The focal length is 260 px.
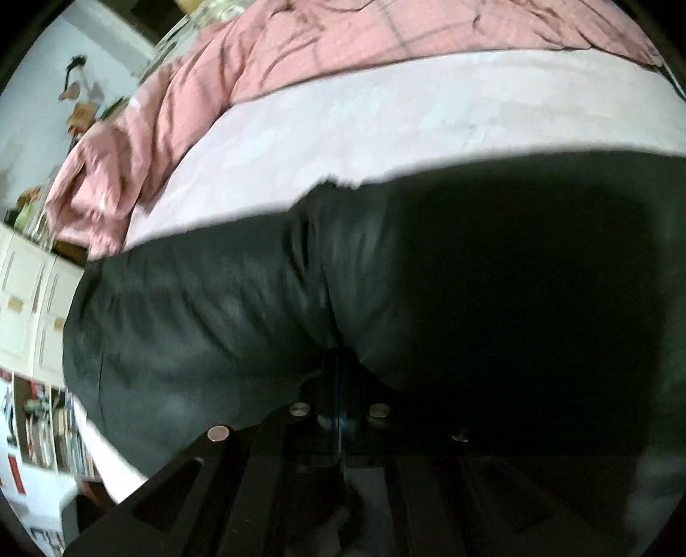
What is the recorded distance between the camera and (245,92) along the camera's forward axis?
1.160ft

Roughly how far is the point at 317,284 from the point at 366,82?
0.264 m

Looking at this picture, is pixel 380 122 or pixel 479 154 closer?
pixel 479 154

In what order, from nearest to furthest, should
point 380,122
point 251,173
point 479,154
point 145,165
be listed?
1. point 479,154
2. point 380,122
3. point 251,173
4. point 145,165

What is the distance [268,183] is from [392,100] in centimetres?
14.8

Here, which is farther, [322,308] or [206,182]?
[206,182]

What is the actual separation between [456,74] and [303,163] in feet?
0.616

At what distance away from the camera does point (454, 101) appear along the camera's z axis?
175 millimetres

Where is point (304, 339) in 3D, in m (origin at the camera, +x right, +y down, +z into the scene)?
(-0.018, 0.025, 0.124)

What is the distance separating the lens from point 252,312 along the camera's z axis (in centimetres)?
12.7

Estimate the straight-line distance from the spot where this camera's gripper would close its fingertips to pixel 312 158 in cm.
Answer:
17.9

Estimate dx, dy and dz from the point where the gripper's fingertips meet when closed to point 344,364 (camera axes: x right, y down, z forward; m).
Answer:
(0.000, -0.004, -0.020)

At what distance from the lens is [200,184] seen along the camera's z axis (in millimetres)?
308

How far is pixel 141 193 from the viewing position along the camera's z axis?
1.250 feet

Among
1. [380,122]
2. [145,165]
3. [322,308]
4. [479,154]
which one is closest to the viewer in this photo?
[322,308]

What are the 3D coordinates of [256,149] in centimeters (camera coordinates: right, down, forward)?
(-10.3, -16.5, 27.1)

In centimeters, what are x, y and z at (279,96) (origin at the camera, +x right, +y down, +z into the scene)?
(-9.5, -29.1, 31.3)

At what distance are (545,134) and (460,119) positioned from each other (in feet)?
0.236

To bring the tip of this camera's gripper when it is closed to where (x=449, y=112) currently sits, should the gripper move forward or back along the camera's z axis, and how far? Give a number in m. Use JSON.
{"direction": "forward", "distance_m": 0.043}

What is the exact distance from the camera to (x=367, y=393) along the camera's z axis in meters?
0.089

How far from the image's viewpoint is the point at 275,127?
0.273 metres

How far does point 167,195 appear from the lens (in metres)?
0.368

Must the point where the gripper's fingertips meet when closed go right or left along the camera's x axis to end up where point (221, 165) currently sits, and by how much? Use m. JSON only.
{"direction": "left", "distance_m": 0.164}

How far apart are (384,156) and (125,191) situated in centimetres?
45.6

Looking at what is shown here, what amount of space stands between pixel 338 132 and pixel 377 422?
238 millimetres

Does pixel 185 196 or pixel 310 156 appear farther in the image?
pixel 185 196

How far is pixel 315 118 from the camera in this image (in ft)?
0.798
